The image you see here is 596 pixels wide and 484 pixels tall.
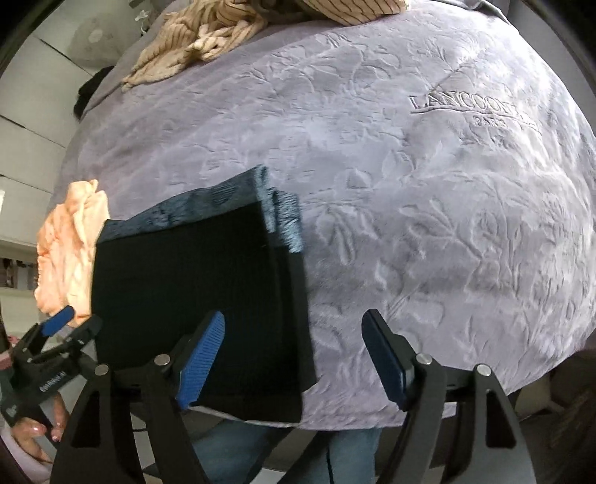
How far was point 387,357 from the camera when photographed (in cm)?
7.6

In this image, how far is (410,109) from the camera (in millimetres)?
210

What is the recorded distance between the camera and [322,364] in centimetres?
19.1

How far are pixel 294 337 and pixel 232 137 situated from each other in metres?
0.252

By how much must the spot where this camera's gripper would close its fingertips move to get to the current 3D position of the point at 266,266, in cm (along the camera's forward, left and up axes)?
(3.4, 2.0, 2.7)

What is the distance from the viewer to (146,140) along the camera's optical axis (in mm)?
318

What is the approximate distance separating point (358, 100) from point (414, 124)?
0.074m

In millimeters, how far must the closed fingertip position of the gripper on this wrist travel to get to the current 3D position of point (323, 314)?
79

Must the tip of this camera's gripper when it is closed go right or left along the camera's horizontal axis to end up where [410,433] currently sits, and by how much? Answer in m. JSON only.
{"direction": "right", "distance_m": 0.030}

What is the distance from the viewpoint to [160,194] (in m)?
0.291

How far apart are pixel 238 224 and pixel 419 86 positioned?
0.951 ft

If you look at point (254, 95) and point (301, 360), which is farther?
point (254, 95)

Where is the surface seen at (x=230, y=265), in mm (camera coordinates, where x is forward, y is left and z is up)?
(174, 49, -9)

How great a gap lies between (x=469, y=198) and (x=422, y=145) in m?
0.083

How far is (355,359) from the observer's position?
184 millimetres

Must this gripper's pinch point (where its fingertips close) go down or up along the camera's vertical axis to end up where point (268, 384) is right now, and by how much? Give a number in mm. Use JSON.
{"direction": "down", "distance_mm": 61}

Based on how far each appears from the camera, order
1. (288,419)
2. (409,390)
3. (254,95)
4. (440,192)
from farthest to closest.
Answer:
(254,95)
(440,192)
(288,419)
(409,390)

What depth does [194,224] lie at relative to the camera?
19.0cm

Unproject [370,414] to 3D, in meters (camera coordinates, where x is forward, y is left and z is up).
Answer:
(0.177, -0.076, -0.160)

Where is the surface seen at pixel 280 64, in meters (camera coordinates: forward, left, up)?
(0.252, 0.019, 0.280)

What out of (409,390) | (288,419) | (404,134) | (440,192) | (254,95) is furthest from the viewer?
(254,95)

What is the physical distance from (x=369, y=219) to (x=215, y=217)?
13.2cm

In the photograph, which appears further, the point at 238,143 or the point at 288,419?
the point at 238,143

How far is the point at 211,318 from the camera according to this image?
0.330 feet

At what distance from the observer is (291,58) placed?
0.817ft

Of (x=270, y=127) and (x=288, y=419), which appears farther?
(x=270, y=127)

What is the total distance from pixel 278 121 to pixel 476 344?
12.98 inches
